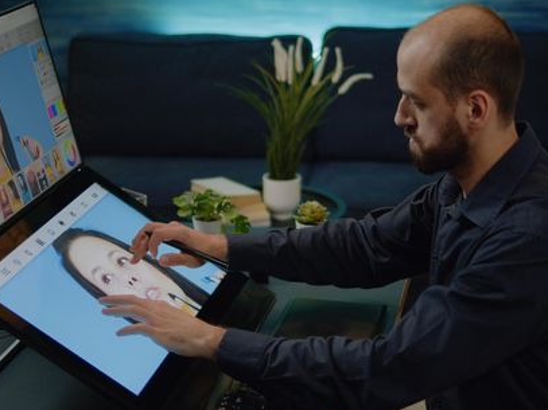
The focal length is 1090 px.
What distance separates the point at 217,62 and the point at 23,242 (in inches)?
102

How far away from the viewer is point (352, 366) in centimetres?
157

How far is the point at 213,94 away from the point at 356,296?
224 centimetres

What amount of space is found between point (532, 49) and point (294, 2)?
0.99 metres

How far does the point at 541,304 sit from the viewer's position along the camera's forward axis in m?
1.55

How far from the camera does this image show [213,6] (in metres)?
4.51

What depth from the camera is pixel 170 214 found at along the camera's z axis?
12.0ft

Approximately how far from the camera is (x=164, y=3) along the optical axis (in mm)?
4550

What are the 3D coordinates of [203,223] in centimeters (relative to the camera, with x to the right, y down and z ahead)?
(-15, 4, 237)

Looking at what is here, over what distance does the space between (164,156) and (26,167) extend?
2.45 meters

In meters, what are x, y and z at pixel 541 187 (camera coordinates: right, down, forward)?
(0.41, -0.03, 1.65)

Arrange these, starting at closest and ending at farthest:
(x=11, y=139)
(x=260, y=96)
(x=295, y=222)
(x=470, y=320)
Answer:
1. (x=470, y=320)
2. (x=11, y=139)
3. (x=295, y=222)
4. (x=260, y=96)

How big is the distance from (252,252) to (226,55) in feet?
7.70

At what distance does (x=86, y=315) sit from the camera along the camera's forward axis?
5.54 feet

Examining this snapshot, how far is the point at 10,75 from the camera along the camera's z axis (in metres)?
1.84

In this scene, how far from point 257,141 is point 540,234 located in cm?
270

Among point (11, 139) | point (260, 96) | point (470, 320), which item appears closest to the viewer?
point (470, 320)

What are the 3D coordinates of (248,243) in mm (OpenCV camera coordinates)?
(-47, 72, 2003)

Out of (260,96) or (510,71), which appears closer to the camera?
(510,71)

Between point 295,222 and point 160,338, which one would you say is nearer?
point 160,338

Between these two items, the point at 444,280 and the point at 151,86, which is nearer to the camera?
the point at 444,280

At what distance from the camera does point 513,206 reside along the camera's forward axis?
164 cm

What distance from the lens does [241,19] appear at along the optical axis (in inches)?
177
